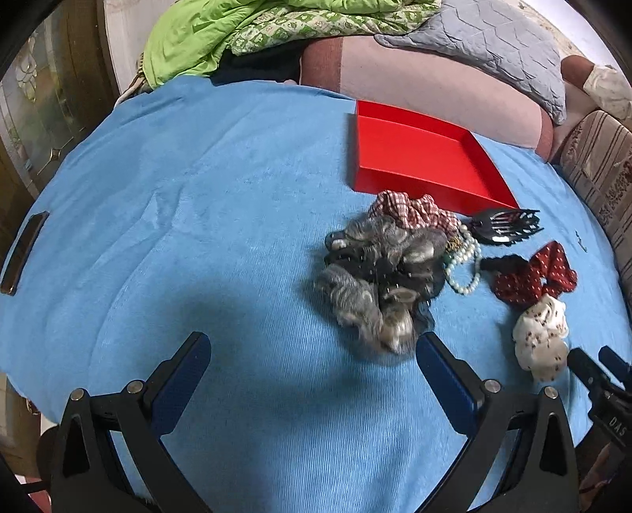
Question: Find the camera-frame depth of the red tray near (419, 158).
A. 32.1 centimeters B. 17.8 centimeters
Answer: A

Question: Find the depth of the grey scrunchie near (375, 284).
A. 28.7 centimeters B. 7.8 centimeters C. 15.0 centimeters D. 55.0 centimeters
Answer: C

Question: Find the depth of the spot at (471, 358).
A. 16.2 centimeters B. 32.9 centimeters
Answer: A

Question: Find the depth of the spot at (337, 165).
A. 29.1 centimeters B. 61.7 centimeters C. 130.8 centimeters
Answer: A

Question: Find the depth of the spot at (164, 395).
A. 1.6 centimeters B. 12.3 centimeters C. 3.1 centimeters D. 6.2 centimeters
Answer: D

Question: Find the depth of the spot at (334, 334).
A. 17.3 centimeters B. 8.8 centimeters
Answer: A

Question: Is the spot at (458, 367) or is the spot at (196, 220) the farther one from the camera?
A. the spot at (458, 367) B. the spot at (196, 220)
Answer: B

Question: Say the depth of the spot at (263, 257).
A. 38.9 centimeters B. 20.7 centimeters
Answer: B

